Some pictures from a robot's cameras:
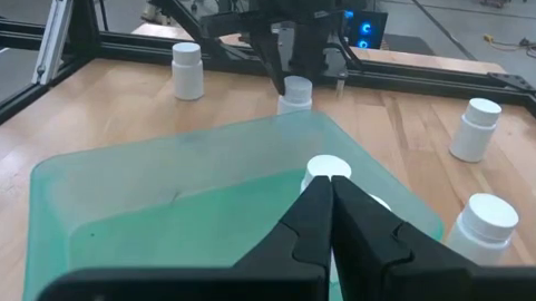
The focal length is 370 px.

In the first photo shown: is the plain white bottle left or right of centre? Left
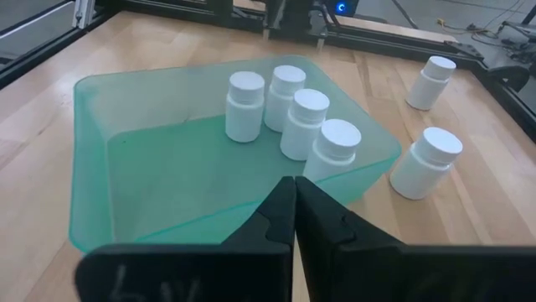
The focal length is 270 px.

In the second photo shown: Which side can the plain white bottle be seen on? Right
